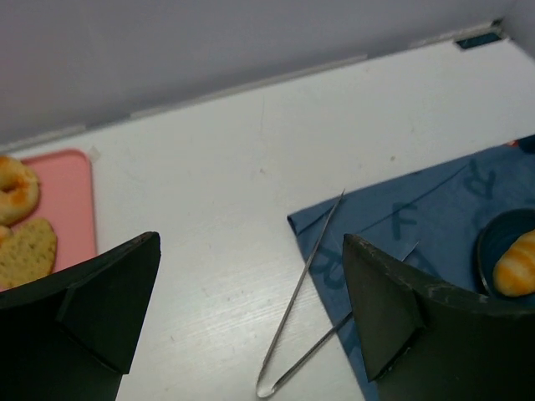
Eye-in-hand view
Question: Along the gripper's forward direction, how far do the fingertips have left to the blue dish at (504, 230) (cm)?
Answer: I'd say 16.5 cm.

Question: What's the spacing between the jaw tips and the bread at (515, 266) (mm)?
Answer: roughly 398 mm

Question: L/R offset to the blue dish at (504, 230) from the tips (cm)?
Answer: My estimate is 32.6 cm to the right.

